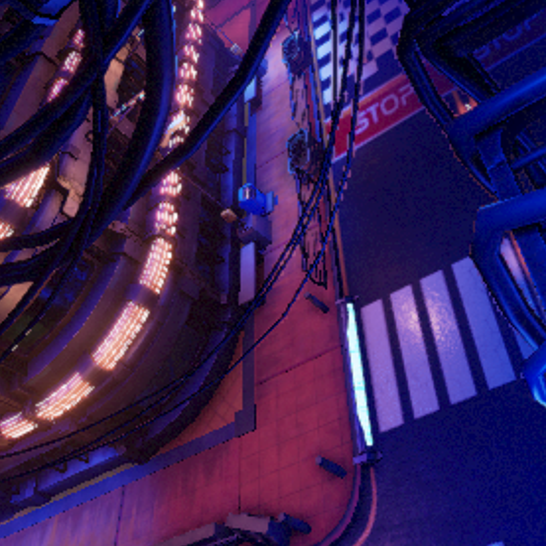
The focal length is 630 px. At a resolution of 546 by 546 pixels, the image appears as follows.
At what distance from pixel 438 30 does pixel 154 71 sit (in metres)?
2.03

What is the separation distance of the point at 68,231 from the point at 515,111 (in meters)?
3.81

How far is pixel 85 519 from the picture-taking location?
2332cm

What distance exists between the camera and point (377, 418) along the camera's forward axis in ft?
58.0

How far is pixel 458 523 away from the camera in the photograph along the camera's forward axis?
15145 millimetres

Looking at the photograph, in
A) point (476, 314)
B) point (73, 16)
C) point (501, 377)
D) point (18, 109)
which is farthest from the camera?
point (73, 16)

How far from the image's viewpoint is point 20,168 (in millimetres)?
4917

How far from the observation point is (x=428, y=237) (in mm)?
19257

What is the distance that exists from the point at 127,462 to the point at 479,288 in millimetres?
13275

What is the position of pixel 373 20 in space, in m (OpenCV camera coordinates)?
(4.68, -11.69, 27.23)

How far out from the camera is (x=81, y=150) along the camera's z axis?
19692mm

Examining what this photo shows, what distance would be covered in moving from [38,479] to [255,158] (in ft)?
47.6

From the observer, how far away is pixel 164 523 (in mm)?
20824

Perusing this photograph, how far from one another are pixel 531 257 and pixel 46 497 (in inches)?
1013

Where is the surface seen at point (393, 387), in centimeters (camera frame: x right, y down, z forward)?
(325, 282, 1777)

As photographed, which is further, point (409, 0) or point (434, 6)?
point (409, 0)

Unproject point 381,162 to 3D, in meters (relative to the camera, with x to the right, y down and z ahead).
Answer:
(3.94, -4.08, 22.27)

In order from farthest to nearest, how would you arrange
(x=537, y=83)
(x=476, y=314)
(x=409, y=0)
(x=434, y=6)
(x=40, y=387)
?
(x=40, y=387)
(x=476, y=314)
(x=409, y=0)
(x=434, y=6)
(x=537, y=83)

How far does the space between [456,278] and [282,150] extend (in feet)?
36.5

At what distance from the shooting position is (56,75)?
1921 cm

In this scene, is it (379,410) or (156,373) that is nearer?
(379,410)

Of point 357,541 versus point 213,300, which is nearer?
point 357,541

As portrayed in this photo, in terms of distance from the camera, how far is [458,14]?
2652mm
